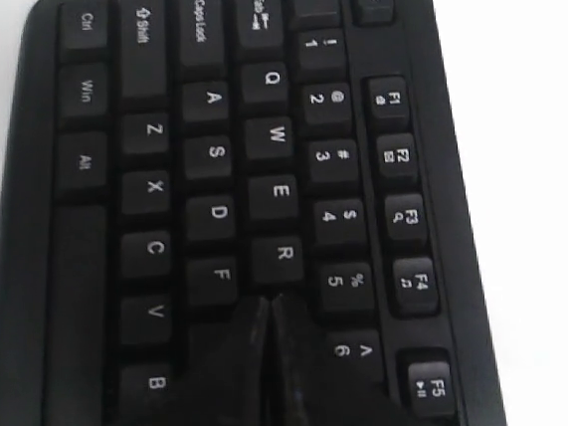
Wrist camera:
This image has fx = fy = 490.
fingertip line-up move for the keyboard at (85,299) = 51mm to the left; 4mm up
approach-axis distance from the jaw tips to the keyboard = 22mm
